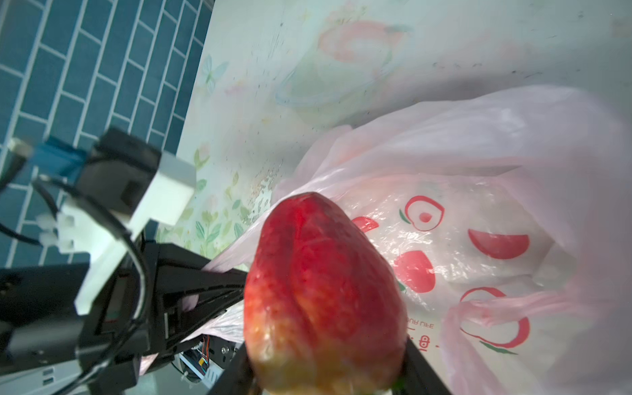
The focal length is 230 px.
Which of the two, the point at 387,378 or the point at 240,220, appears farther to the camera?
the point at 240,220

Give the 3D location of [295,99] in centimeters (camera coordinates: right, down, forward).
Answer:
(-4.0, -18.4, 46.3)

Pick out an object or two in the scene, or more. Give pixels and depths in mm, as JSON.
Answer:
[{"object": "strawberry", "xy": [324, 295], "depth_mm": 69}]

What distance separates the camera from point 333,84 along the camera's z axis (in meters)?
0.428

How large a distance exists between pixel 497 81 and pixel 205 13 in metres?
0.771

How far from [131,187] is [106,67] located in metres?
0.612

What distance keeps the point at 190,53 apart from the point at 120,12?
0.530 feet

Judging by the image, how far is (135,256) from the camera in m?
0.118

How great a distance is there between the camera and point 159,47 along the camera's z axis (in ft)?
1.968

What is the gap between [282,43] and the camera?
507 mm

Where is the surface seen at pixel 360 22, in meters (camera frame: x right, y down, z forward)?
(0.082, -0.300, 0.423)

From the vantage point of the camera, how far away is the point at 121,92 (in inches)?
21.54

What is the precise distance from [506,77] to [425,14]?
0.531 feet

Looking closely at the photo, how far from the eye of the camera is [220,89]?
1.901 ft

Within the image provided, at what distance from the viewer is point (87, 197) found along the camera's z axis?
0.112 metres

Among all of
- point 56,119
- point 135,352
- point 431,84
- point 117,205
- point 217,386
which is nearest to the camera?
point 217,386

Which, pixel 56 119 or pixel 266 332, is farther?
pixel 56 119

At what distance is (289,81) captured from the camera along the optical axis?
479mm
